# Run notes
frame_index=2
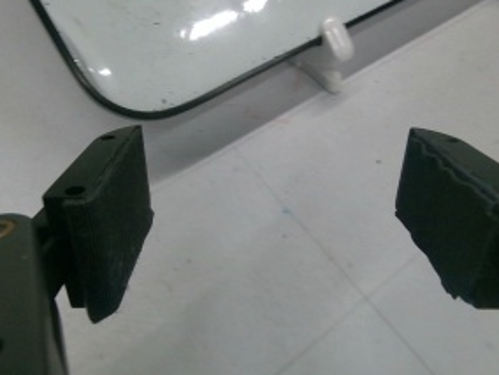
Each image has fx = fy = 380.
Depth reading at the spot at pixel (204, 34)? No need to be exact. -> 16 cm
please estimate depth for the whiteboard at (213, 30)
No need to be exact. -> 17 cm
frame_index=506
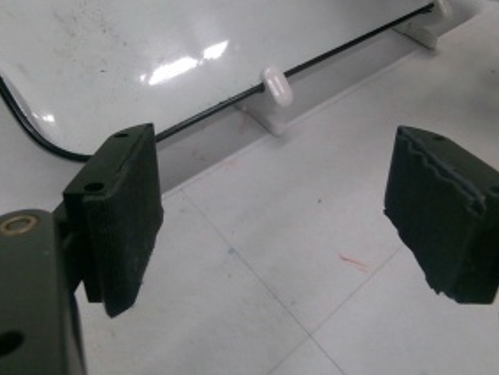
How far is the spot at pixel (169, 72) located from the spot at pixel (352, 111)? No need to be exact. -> 12 cm
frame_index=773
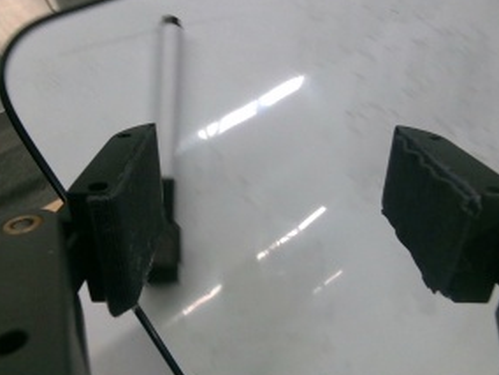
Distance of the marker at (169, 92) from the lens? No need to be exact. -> 18 cm
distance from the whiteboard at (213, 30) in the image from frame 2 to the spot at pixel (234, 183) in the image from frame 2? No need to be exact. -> 7 cm
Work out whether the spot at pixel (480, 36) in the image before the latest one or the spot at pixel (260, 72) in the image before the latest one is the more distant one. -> the spot at pixel (480, 36) in the image before the latest one
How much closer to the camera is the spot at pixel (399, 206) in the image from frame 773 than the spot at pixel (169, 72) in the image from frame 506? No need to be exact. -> 7 cm
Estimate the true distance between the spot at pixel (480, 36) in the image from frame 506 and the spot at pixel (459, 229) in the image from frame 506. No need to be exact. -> 32 cm
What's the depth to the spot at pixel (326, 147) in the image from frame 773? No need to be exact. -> 21 cm
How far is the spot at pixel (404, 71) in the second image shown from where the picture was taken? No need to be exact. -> 28 cm
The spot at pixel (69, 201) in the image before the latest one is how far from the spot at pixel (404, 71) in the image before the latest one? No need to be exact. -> 27 cm
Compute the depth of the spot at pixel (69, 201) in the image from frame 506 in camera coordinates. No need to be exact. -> 8 cm
